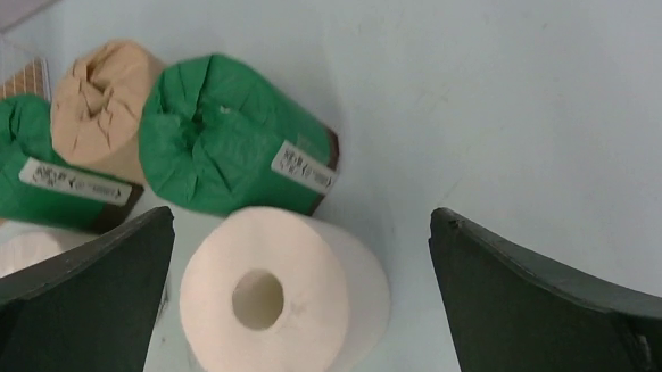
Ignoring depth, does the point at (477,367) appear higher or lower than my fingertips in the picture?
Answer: In the picture, the point at (477,367) appears lower than the fingertips.
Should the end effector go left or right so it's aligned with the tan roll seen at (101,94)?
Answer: Left, I think.
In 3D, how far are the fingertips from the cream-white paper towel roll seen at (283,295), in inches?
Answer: I estimate 4 inches.
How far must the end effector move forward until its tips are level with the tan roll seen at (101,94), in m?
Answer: About 0.18 metres, forward only.
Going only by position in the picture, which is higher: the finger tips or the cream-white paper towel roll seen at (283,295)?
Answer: In the picture, the finger tips appear higher than the cream-white paper towel roll seen at (283,295).
